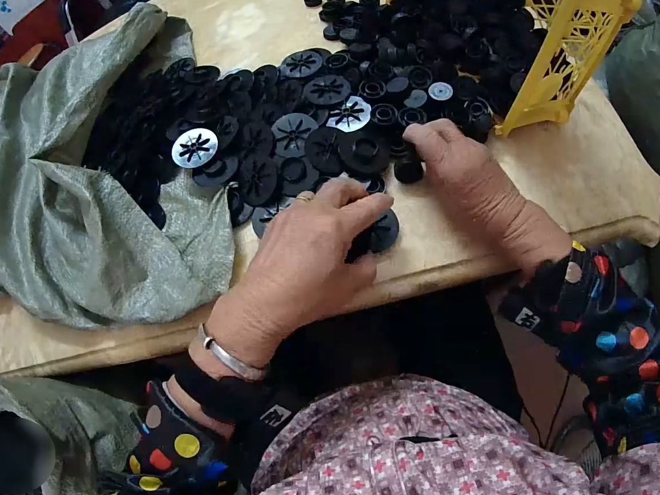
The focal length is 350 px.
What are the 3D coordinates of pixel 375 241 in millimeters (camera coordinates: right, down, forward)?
(42, -6, 320)

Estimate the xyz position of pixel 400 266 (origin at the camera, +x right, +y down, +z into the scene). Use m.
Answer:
(0.065, 0.017, 0.322)

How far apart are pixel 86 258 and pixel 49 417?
0.624ft

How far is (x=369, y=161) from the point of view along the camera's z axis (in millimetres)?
339

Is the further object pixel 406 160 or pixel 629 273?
pixel 629 273

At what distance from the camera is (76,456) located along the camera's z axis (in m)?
0.249

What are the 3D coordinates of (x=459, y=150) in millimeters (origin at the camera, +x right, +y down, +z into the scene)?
(107, -83, 271)

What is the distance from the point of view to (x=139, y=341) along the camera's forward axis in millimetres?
335

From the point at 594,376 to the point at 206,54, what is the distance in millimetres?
630

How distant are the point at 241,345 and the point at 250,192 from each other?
0.570ft

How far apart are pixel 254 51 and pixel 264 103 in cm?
14.7

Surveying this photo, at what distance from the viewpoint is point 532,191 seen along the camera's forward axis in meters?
0.331

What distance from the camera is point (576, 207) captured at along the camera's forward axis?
32.2 cm

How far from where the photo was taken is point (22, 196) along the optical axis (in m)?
0.383

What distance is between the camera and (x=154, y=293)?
0.322 meters

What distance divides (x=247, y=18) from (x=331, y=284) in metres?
0.489

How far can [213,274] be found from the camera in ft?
1.052

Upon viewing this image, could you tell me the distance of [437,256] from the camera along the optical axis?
1.050 ft

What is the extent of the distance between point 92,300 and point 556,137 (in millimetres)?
564
